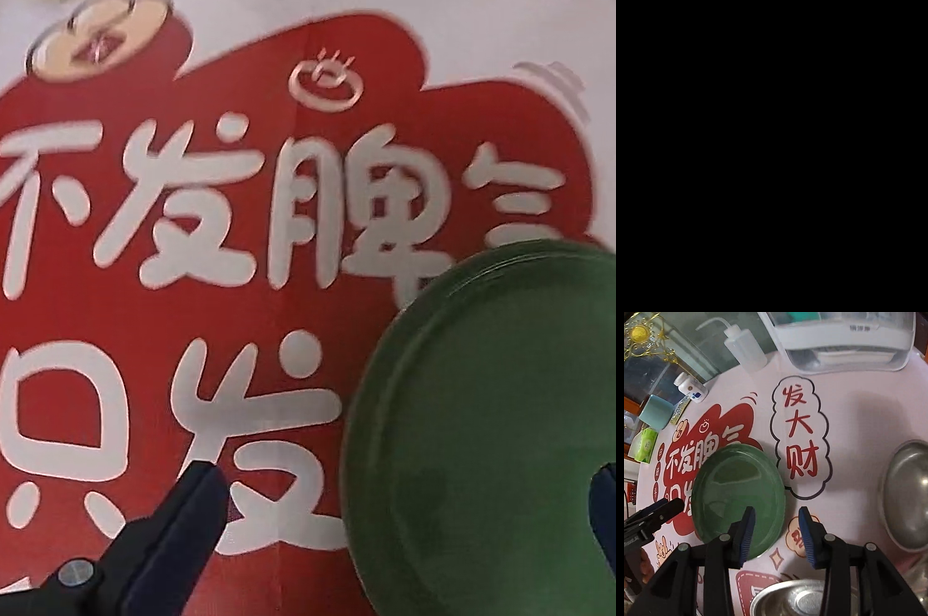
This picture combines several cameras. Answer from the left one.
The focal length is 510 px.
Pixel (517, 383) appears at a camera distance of 17.4 centimetres.
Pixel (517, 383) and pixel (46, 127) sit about 23.2 centimetres from each other.
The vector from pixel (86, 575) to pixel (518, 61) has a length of 28.4 centimetres.
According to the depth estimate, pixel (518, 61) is 23.6 centimetres from the camera.
